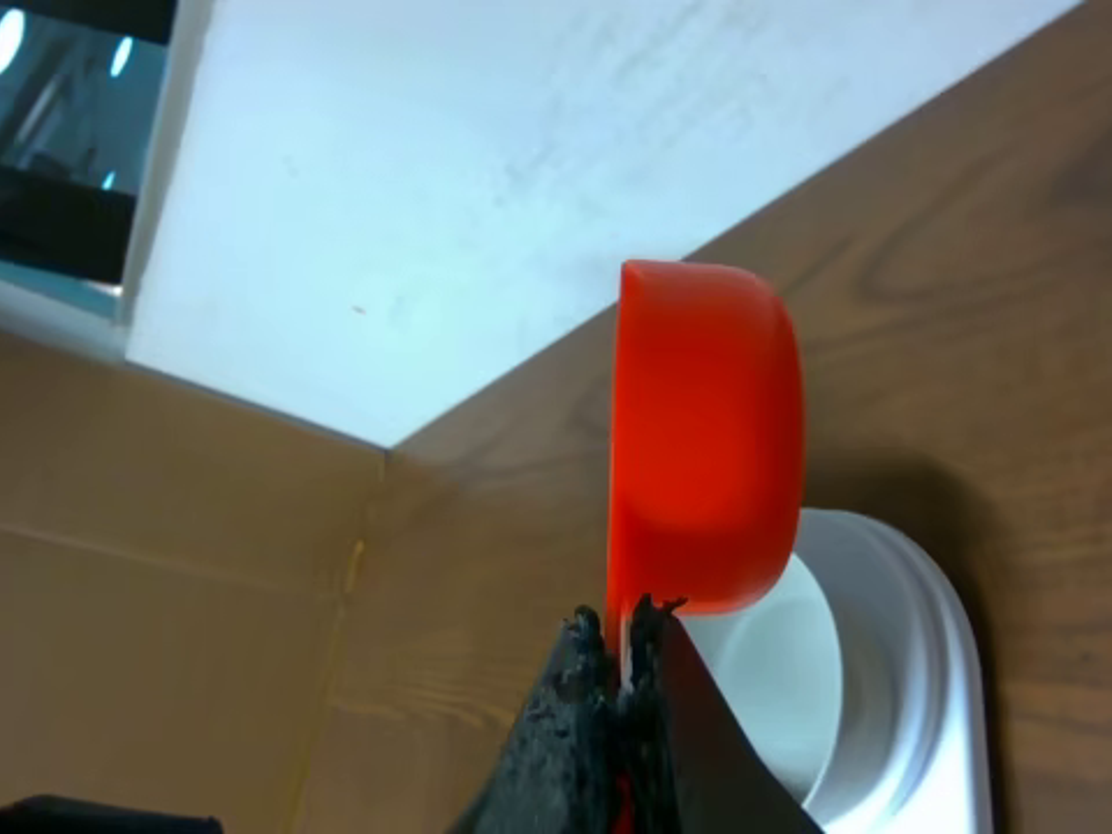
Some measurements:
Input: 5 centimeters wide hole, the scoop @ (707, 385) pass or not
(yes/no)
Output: Yes
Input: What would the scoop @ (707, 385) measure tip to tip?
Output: From one end to the other, the scoop @ (707, 385) is roughly 5 centimeters.
